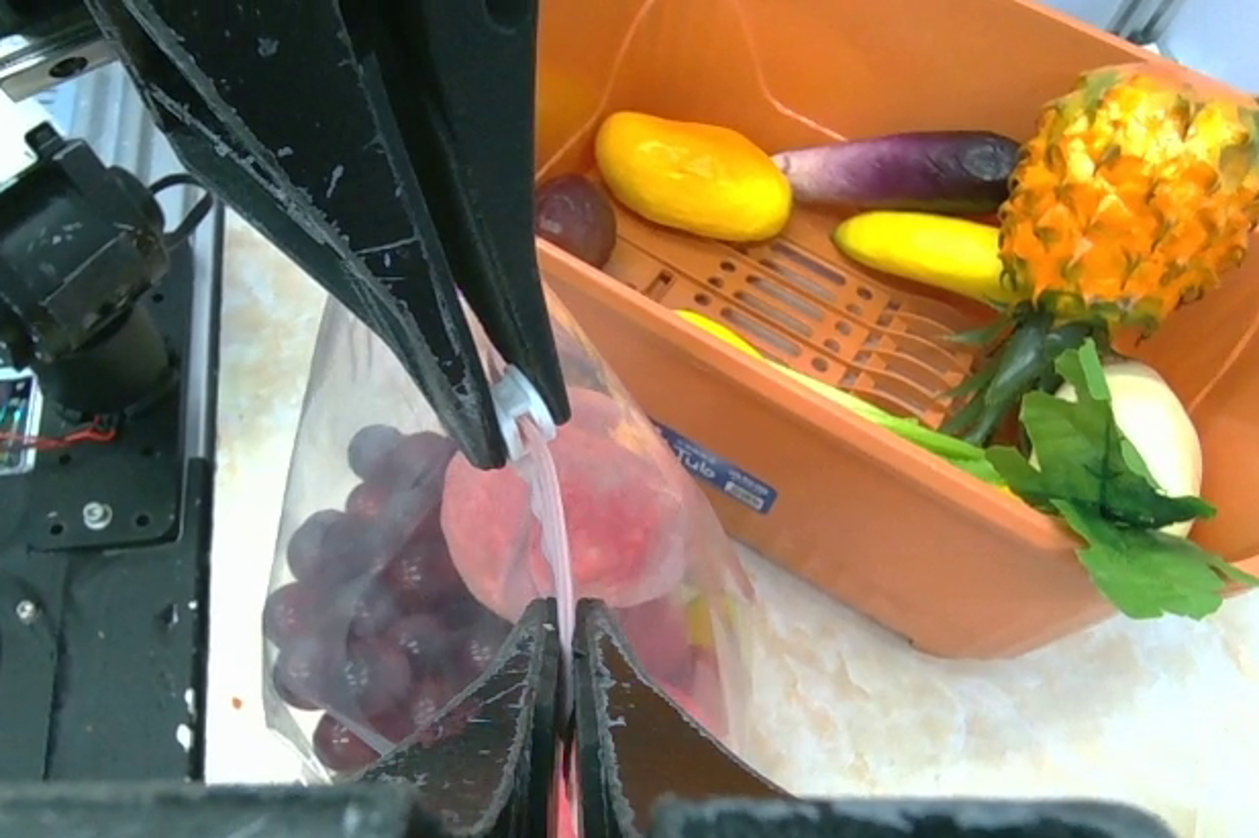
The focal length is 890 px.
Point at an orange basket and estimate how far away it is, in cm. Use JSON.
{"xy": [921, 545], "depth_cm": 34.4}
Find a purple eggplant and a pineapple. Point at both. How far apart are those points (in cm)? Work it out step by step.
Purple eggplant: pixel (915, 172), depth: about 47.3 cm
Pineapple: pixel (1137, 204), depth: about 34.8 cm
Gap across the image: about 7.3 cm
Depth gap = 47.3 - 34.8 = 12.5 cm
Straight-line distance = sqrt(gap across the image^2 + depth gap^2) = sqrt(7.3^2 + 12.5^2) = 14.5 cm
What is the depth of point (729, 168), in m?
0.495
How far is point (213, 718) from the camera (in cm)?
40.6
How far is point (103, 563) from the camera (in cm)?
43.1
